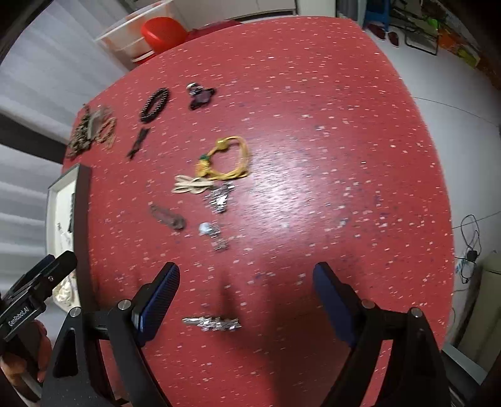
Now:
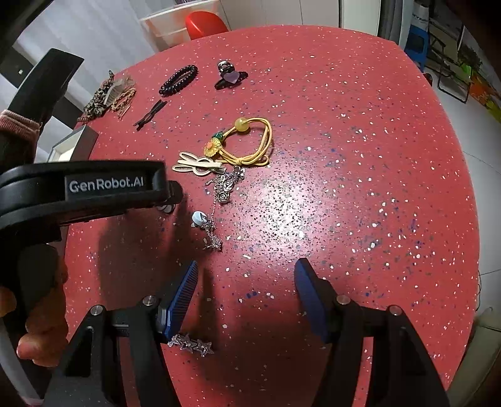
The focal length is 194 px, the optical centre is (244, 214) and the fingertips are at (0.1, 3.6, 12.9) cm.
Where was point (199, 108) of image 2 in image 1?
[181, 132]
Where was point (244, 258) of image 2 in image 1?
[246, 250]
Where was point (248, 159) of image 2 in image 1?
[232, 173]
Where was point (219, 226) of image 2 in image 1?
[223, 230]
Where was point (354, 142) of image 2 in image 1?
[318, 140]
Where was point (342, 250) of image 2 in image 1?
[318, 231]
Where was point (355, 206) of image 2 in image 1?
[324, 195]
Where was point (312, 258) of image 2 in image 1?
[296, 240]
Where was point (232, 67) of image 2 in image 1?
[201, 87]
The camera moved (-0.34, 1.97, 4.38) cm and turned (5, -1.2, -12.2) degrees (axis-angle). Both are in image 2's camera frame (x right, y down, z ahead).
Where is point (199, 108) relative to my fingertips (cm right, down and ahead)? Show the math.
Same point in image 1: (181, 132)
Lens distortion: too large to triangulate
Depth ~ 19.4 cm
Right of the camera ~ -5.2 cm
Down from the camera ~ -12.1 cm
Offset = (right, down, depth) - fingertips = (-5.2, -12.1, 19.4) - (0.1, 3.6, 12.9) = (-5.3, -15.7, 6.5) cm
Is that point where the fingertips would close? no
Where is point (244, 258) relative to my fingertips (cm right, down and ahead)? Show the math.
Same point in image 1: (246, 250)
Lens distortion: small
With the camera's turn undone = (246, 250) rotated by (-5, 1.2, 12.2) degrees = (240, 268)
Disparity in y = 268 - 258 = 10 px
Pixels from centre = 268 - 214 = 54 px
Depth = (focal length * move down - pixels from centre * move ahead) / disparity = (194 * 1.97 - 54 * 4.38) / 10 = (382.18 - 236.52) / 10 = 145.66 / 10 = 14.6 cm
Right of the camera = (x - centre x) * depth / focal length = (244 - 244) * 14.6 / 194 = 0.0 cm
Down from the camera = (y - centre y) * depth / focal length = (258 - 214) * 14.6 / 194 = 3.3 cm
Offset = (right, down, depth) - fingertips = (0.0, 3.3, 14.6) - (0.1, 3.6, 12.9) = (-0.1, -0.3, 1.7) cm
Is that point where the fingertips would close? no
